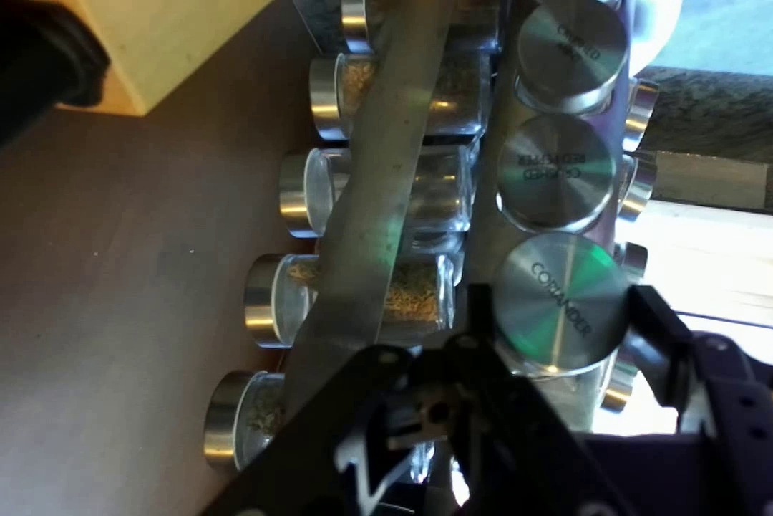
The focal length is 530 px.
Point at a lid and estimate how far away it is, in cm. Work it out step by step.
Location: (574, 45)
Endpoints: (518, 56), (627, 56)
Apparent size = 627 - 518 = 109 px
True size ~ 3.7 cm
Depth = focal length * true size / apparent size = 530 * 3.7 / 109 = 18.0 cm
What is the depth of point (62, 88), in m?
0.124
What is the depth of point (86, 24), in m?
0.122
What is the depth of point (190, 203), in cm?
33.0
